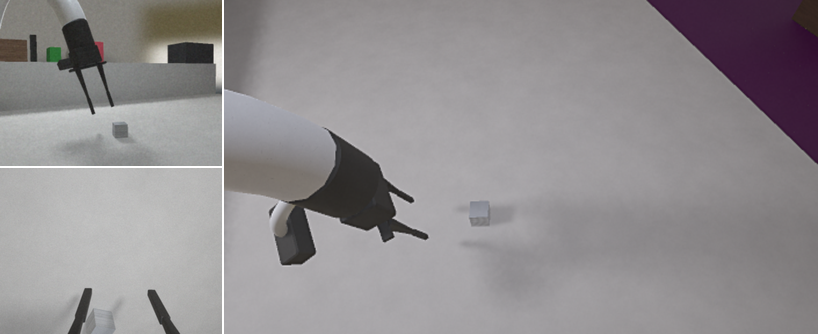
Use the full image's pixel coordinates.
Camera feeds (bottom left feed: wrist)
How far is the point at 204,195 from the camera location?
18.0cm

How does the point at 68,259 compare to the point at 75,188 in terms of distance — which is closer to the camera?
the point at 75,188

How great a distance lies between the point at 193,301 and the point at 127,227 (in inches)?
7.29

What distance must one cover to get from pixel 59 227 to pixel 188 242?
159 millimetres

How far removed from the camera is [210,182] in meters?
0.174

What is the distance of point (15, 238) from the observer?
0.162 m

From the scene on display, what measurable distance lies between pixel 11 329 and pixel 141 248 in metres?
0.207

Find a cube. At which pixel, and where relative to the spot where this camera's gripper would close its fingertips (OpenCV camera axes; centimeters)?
(100, 322), offset (-2.3, 5.4, 5.1)

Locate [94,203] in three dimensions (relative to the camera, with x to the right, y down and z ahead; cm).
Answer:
(-1.6, -4.8, 16.1)

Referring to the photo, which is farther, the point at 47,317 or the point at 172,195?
the point at 47,317

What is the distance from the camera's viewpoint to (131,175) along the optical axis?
0.155 m

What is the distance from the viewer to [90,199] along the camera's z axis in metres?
0.158

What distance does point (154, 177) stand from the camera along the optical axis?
0.160 metres

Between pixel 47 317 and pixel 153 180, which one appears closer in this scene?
pixel 153 180

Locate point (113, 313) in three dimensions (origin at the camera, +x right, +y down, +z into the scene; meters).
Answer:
(0.004, 0.095, 0.244)

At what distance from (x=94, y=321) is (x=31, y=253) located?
11.8 cm

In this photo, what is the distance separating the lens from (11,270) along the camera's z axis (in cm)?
17.8

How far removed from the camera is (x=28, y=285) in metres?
0.191
